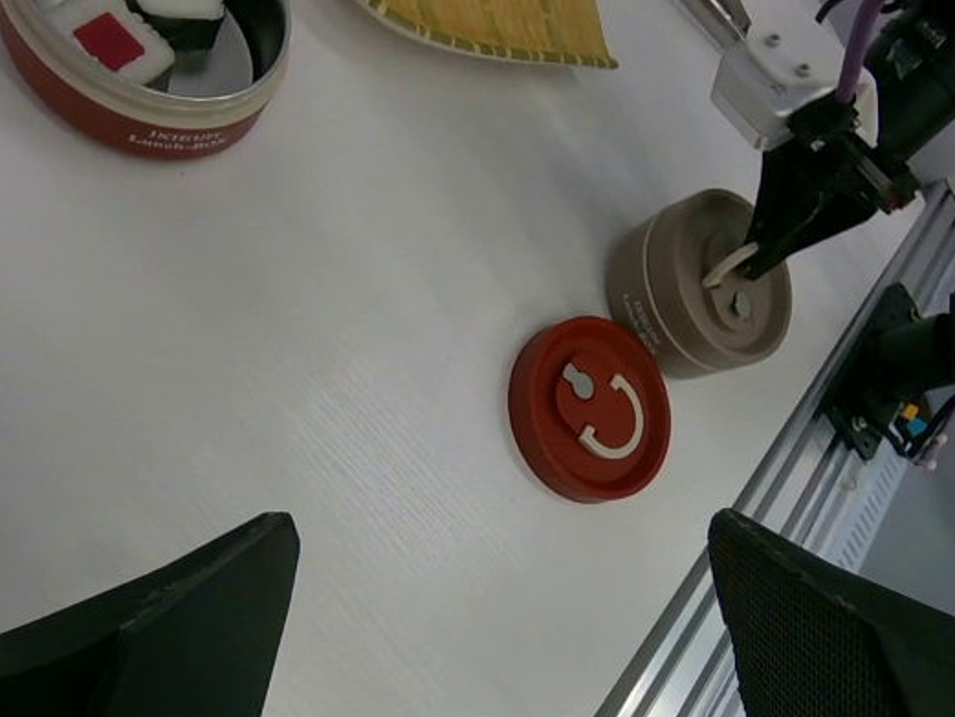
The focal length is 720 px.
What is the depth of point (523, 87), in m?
0.469
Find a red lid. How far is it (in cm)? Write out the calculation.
Pixel: (589, 400)
Edges: (560, 323), (618, 497)
Size in the image = sqrt((618 - 560)**2 + (497 - 323)**2) = 183 px
Actual size ~ 11.0 cm
Distance from the camera = focal length * actual size / size in the image = 720 * 11.0 / 183 = 43.3 cm
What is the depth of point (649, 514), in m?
0.468
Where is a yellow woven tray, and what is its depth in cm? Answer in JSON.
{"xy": [508, 28], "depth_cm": 44.9}
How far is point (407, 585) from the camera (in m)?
0.367
